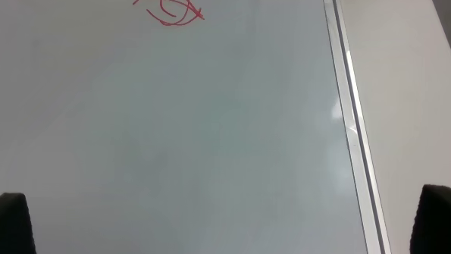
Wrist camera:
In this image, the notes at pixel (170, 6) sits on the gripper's left.
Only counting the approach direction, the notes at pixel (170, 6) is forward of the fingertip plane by 0.41m.
